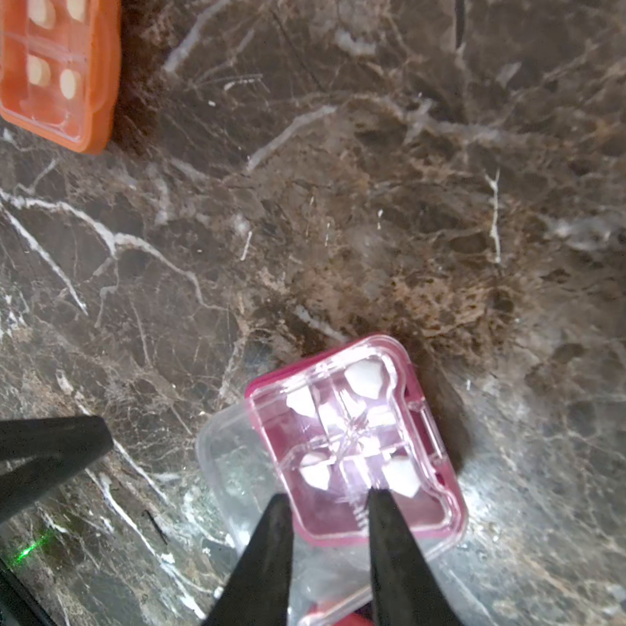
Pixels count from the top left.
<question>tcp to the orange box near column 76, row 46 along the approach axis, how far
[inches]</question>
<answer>4.6 inches.</answer>
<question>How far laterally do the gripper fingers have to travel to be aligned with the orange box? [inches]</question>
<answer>Left: 4.4 inches.</answer>
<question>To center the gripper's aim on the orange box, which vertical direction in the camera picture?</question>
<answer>Up.</answer>
